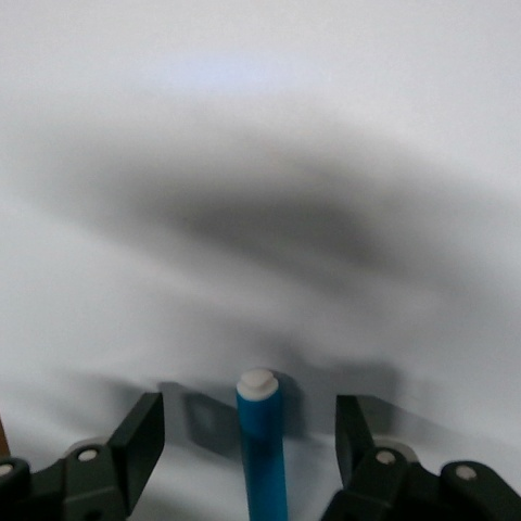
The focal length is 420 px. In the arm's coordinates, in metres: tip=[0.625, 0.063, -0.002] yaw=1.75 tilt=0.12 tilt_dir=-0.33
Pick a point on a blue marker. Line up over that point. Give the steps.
Blue marker: pixel (262, 457)
Spot straight below the gripper: (252, 415)
Gap right in the image: about 0.004 m
Gap up in the image: about -0.011 m
Image right, in the arm's axes = (cos(yaw), sin(yaw)) = (cos(1.75), sin(1.75)) = (-0.178, 0.984)
Image up, in the arm's axes = (-sin(yaw), cos(yaw)) = (-0.984, -0.178)
Move = gap right * image right + gap up * image up = 0.004 * (-0.178, 0.984) + (-0.011) * (-0.984, -0.178) = (0.010, 0.006) m
New position = tip + move = (0.625, 0.063) + (0.010, 0.006) = (0.635, 0.069) m
Length of the move = sqrt(0.010^2 + 0.006^2) = 0.012 m
Lined up before the move (within 0.02 m)? 0.012 < 0.02, so yes
